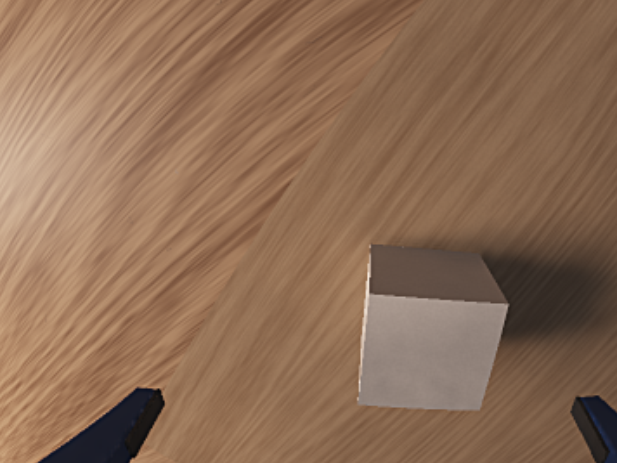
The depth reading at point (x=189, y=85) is 12.9 cm.
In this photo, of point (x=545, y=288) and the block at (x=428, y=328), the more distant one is point (x=545, y=288).
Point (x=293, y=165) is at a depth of 13.3 cm.
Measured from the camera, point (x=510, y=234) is 12.8 cm away.
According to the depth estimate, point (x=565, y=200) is 12.1 cm from the camera.
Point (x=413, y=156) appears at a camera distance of 12.5 cm.
